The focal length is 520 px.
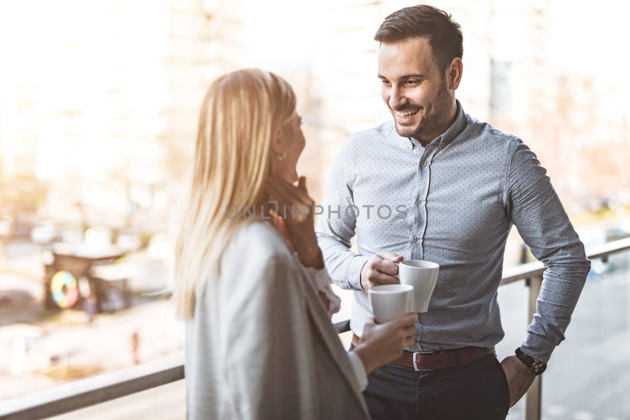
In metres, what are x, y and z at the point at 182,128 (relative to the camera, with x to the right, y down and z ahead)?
(-1.15, -0.71, 4.56)

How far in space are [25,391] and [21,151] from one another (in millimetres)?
1872

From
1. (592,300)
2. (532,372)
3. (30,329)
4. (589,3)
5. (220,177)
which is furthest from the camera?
(589,3)

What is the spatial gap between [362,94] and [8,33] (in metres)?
2.85

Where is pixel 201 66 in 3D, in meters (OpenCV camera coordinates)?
(-0.99, -1.25, 4.57)

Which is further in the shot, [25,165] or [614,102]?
[614,102]

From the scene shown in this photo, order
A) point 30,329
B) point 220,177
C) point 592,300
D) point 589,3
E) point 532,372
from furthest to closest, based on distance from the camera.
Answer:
1. point 589,3
2. point 30,329
3. point 592,300
4. point 532,372
5. point 220,177

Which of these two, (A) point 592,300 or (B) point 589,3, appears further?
(B) point 589,3

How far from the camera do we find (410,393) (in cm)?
113

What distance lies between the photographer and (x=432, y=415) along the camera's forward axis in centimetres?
112

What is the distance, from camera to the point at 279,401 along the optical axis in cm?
67

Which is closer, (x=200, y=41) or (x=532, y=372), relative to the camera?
(x=532, y=372)

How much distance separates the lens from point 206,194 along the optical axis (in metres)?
0.73

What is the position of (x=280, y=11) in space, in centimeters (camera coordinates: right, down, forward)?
(-31, -179, 472)

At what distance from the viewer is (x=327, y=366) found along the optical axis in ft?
2.41

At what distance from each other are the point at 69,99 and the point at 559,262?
447 centimetres

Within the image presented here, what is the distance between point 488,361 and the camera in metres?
1.18

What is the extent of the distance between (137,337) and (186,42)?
2.62 m

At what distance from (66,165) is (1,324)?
1405 mm

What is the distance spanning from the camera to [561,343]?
222cm

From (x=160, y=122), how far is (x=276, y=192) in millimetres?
4037

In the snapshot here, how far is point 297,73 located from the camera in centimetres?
462

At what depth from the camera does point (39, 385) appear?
411cm
